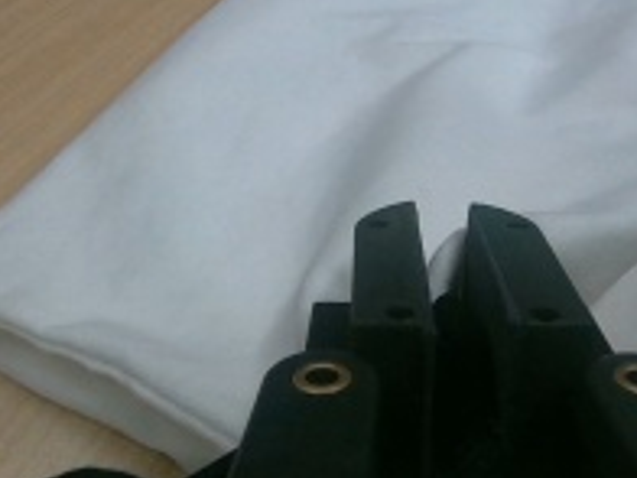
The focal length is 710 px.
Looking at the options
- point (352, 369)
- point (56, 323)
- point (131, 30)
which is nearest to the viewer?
point (352, 369)

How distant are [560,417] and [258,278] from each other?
0.095 metres

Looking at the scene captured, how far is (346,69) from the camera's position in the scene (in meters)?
0.204

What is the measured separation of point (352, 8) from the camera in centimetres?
22.5

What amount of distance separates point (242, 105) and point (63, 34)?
12.0cm

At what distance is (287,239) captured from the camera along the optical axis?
16.7 cm

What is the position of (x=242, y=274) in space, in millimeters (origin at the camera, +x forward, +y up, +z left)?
(162, -8, 17)

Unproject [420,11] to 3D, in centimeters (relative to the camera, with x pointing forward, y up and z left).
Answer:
(22.6, 7.5, -3.4)

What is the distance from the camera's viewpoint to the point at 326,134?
187 millimetres

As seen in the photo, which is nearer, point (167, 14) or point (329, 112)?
point (329, 112)

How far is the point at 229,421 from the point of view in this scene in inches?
4.88

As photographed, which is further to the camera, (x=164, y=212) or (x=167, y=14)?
(x=167, y=14)

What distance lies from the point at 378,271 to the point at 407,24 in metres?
0.154

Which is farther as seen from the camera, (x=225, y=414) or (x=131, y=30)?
(x=131, y=30)

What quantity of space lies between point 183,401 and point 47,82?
0.168 metres

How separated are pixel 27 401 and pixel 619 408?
15.0 cm

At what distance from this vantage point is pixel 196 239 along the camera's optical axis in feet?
0.552

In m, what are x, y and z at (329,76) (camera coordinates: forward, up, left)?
(0.203, 0.047, -0.004)

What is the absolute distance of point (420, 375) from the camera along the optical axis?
0.249 ft

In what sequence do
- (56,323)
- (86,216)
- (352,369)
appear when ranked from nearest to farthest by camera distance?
(352,369) → (56,323) → (86,216)

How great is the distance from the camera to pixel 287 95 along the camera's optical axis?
0.645ft

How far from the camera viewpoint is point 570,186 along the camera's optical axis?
153mm

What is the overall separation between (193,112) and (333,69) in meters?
0.043
